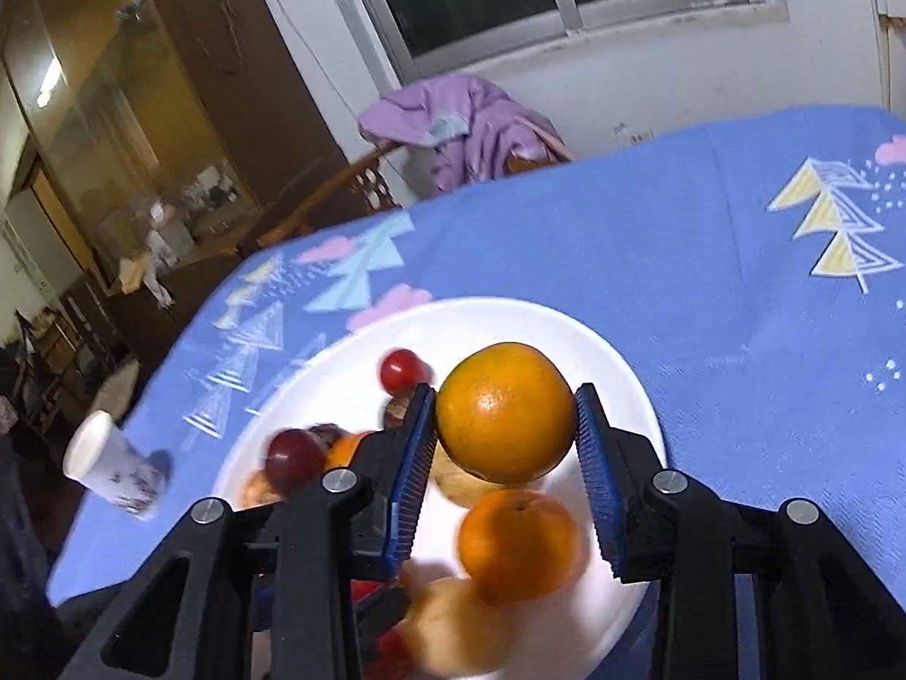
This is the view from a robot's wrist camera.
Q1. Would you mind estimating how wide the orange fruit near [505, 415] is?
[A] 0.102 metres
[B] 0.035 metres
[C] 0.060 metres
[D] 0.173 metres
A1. B

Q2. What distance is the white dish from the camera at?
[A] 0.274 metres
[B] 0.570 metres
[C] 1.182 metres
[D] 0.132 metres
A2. D

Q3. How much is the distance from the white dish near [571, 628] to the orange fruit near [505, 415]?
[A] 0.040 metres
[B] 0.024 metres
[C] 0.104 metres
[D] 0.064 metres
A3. C

